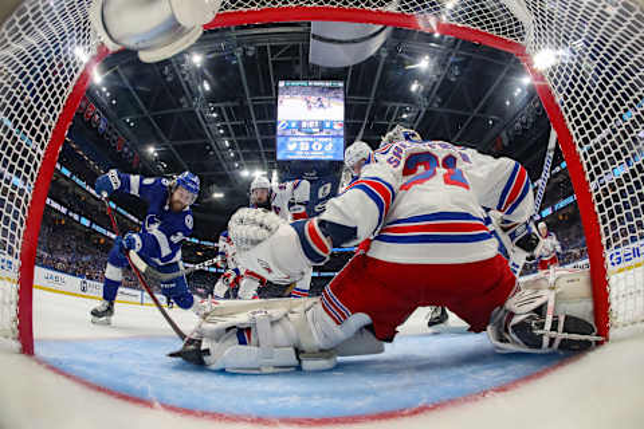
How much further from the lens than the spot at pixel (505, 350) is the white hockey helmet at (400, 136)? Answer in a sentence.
The white hockey helmet at (400, 136) is farther from the camera than the spot at pixel (505, 350) by 38 cm.

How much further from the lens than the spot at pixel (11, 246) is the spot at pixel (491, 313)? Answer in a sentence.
The spot at pixel (491, 313) is farther from the camera than the spot at pixel (11, 246) by 25 cm.

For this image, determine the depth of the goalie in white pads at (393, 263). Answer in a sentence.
The goalie in white pads at (393, 263) is at a depth of 150 cm.

